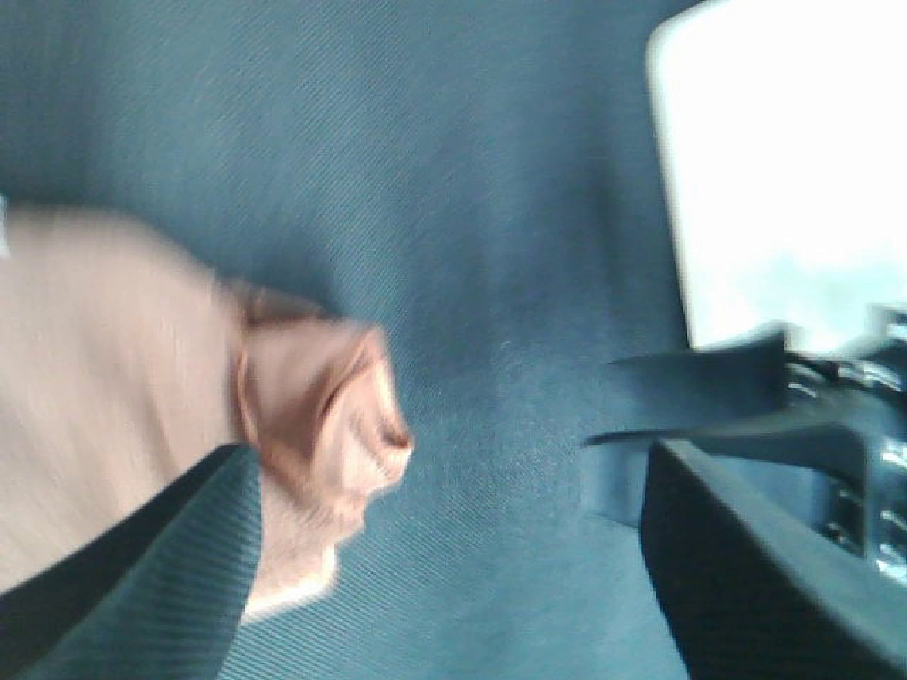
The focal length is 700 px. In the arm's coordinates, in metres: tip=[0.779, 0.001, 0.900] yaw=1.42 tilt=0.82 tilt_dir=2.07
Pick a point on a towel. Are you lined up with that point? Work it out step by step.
Towel: at (143, 383)
Going straight down, the gripper lands at: (136, 430)
Error right in the picture ≈ 0.002 m
Error up in the picture ≈ 0.015 m
Picture right, in the arm's axes = (cos(yaw), sin(yaw)) = (cos(1.42), sin(1.42)) = (0.150, 0.989)
Picture up, in the arm's axes = (-sin(yaw), cos(yaw)) = (-0.989, 0.150)
Move = error right × picture right + error up × picture up = 0.002 × (0.150, 0.989) + 0.015 × (-0.989, 0.150) = (-0.015, 0.004) m
Goal = tip + move = (0.779, 0.001) + (-0.015, 0.004) = (0.764, 0.005) m
Distance to move = √((-0.015)² + 0.004²) = 0.016 m
Lined up (within 0.02 m)? 0.016 < 0.02, so yes
